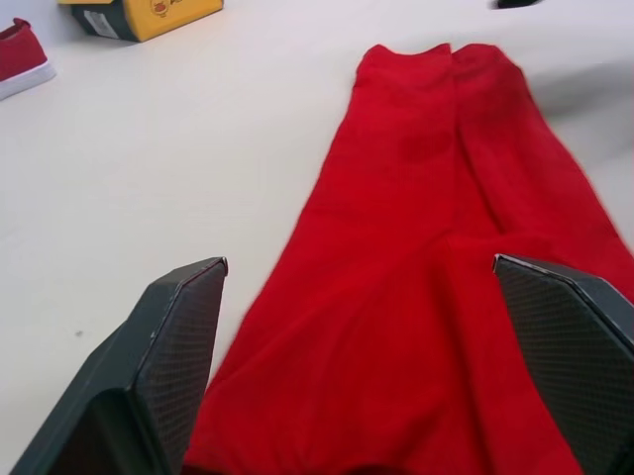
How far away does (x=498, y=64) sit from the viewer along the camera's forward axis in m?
0.335

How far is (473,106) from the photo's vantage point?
0.994 ft

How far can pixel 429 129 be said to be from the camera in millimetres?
284

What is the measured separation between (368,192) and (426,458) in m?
0.154

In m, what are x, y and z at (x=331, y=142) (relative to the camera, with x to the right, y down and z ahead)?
(0.010, -0.069, 0.287)

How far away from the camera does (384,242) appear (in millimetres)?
215

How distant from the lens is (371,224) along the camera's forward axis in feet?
0.747

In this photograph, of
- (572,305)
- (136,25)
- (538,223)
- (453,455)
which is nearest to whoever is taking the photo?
(572,305)

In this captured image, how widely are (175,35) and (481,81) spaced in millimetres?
418

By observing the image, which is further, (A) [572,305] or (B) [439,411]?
(B) [439,411]

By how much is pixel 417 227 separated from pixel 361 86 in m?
0.174

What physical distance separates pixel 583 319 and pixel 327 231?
166 millimetres

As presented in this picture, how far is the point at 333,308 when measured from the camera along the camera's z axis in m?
0.183

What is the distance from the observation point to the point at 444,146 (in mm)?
270

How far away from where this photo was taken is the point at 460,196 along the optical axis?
24.0 cm

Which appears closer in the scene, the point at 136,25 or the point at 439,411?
the point at 439,411

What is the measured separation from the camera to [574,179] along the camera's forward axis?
241 mm

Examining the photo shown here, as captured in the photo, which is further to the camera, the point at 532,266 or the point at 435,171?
the point at 435,171

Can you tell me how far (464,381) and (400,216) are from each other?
105mm

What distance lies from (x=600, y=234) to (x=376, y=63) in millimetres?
242

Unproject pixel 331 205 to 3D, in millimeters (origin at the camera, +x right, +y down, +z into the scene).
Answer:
(9, -19, 242)

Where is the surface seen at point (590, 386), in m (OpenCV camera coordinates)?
(0.047, 0.026, 0.066)

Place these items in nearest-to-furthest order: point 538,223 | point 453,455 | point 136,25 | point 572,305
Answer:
point 572,305 → point 453,455 → point 538,223 → point 136,25
